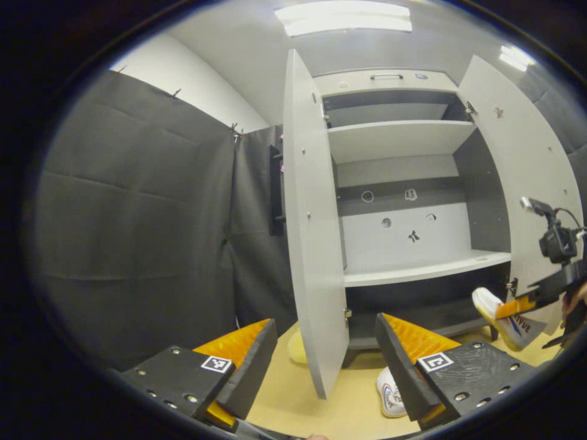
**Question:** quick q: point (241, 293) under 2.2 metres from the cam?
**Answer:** Yes.

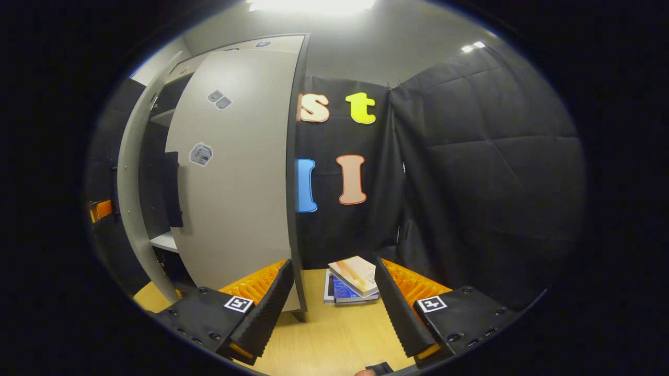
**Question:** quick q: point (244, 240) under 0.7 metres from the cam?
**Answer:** Yes.

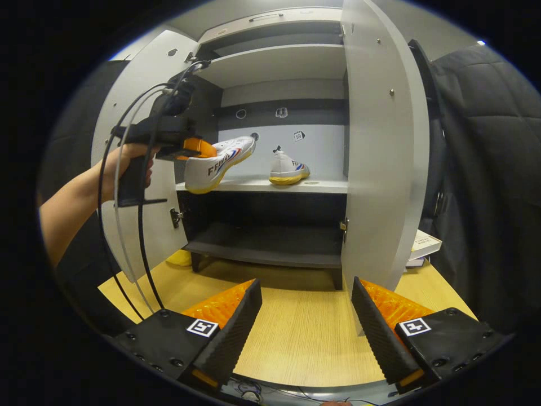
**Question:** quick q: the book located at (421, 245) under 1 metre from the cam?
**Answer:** Yes.

